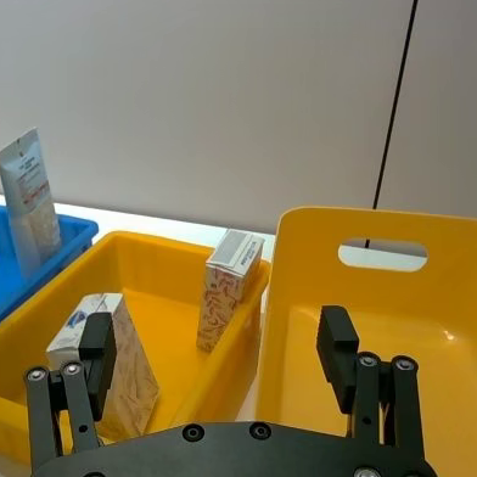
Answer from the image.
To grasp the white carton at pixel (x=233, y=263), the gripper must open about 3.4 centimeters.
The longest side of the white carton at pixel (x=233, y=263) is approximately 10.2 centimeters.
